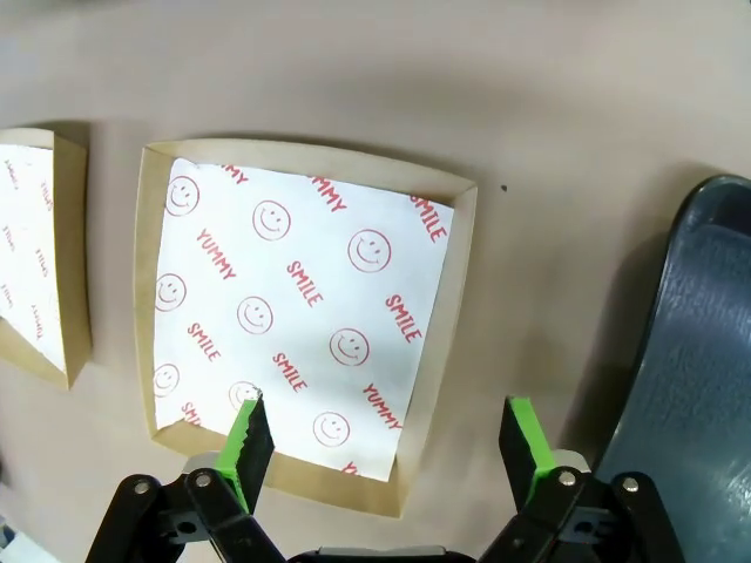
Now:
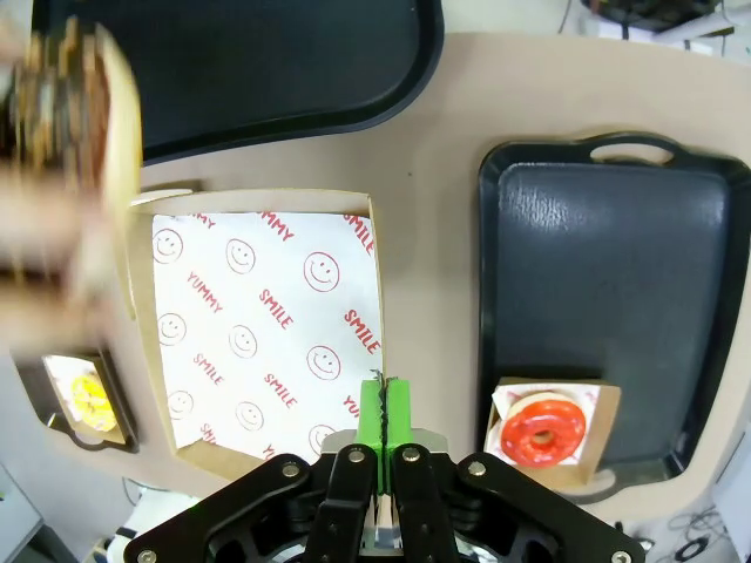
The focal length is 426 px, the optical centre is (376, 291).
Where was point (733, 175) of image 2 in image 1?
out of view
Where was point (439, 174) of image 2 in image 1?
[569, 203]
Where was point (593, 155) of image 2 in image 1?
out of view
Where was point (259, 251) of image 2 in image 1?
moved
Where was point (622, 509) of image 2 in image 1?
out of view
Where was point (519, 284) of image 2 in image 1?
[645, 453]
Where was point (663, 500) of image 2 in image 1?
out of view
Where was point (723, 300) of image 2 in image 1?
out of view
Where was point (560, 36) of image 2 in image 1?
out of view
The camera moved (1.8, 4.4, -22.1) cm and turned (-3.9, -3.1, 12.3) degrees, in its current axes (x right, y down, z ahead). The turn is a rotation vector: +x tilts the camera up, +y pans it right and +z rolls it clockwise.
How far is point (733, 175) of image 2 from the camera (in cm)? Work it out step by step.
Same point in image 1: out of view, so can't triangulate
Estimated depth ≈ 29.7 cm
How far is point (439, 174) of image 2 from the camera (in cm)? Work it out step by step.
Same point in image 1: (569, 203)
Lens distortion: too large to triangulate
Estimated depth ≈ 36.7 cm
